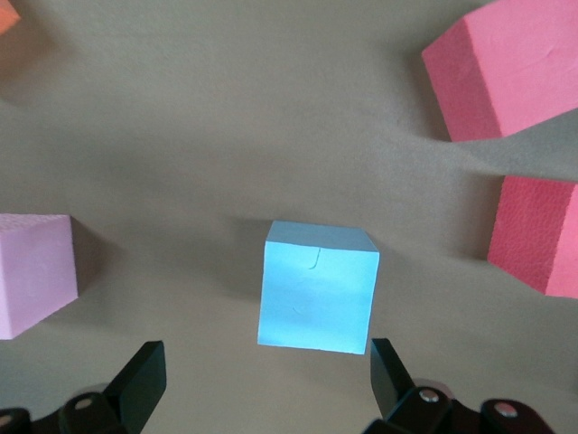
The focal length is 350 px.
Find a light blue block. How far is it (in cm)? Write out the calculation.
Position in the image: (320, 273)
Edges: (263, 281), (373, 292)
Size in the image = sqrt((373 - 263)^2 + (292 - 281)^2) = 111 px
Actual size ≈ 5.8 cm
Distance = focal length * actual size / size in the image = 350 * 5.8 / 111 = 18.3 cm
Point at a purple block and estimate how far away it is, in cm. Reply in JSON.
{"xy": [37, 255], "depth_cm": 20.8}
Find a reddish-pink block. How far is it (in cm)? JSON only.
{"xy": [502, 68], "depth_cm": 16.4}
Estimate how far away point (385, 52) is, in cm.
21.6
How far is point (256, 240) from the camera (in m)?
0.242
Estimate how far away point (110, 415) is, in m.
0.096
